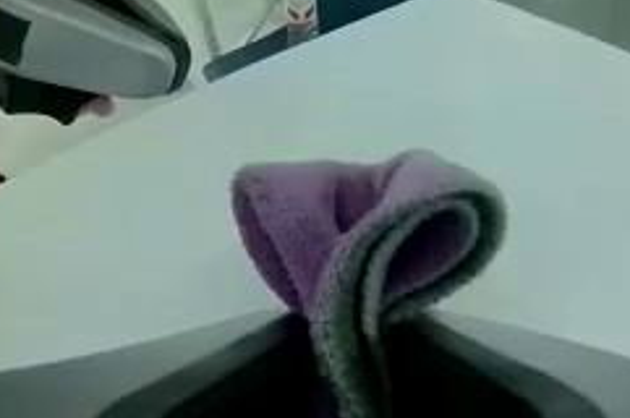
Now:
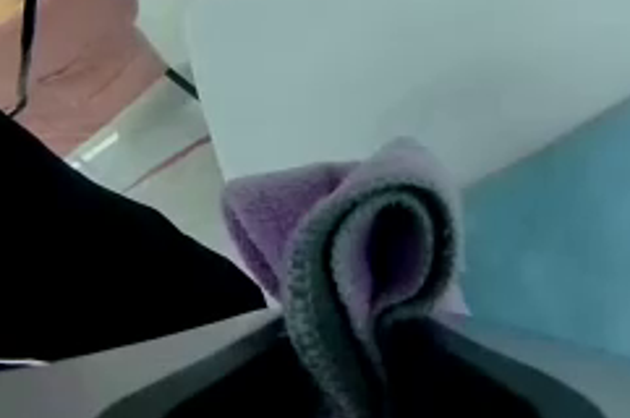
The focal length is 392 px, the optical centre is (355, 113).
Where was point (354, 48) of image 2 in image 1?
[67, 272]
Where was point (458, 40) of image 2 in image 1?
[135, 276]
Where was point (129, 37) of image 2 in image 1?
out of view
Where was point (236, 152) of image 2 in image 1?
out of view
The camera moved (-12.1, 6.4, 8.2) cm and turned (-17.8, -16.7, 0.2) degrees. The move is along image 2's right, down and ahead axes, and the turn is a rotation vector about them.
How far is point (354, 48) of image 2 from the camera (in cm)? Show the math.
Match in image 1: (67, 272)
Lens distortion: too large to triangulate
Depth ~ 21.2 cm
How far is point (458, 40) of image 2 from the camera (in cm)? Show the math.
Match in image 1: (135, 276)
Lens distortion: too large to triangulate
Depth ~ 19.5 cm
